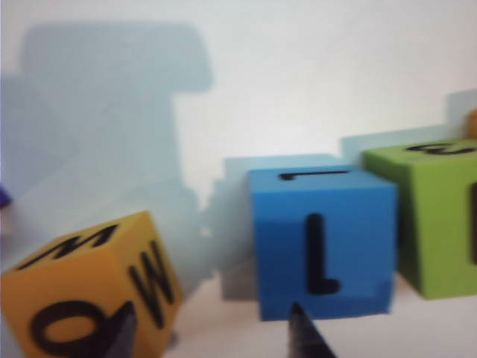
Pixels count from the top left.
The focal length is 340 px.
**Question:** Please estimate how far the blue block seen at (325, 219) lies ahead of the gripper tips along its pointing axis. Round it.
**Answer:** 3 cm.

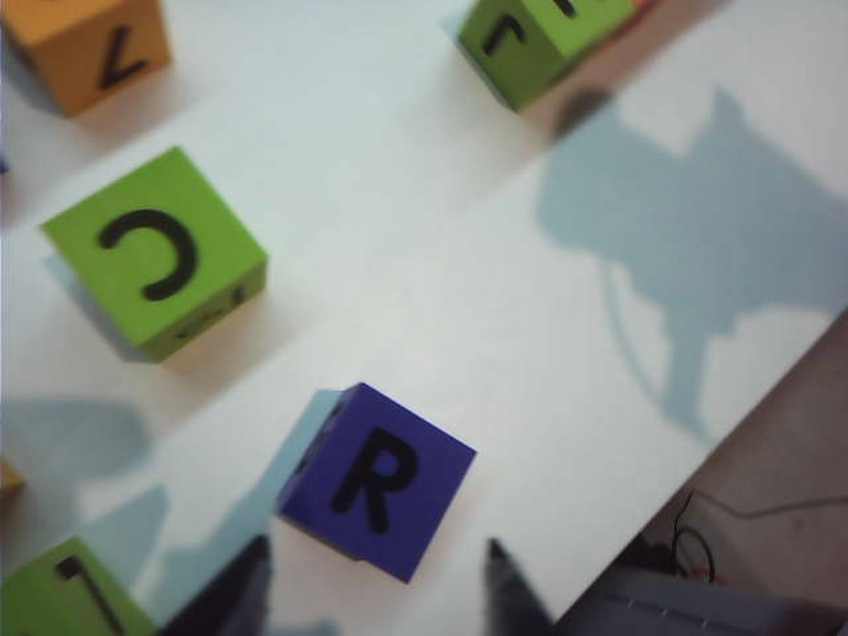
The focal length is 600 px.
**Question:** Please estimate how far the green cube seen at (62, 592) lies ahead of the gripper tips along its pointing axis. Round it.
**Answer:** 5 cm.

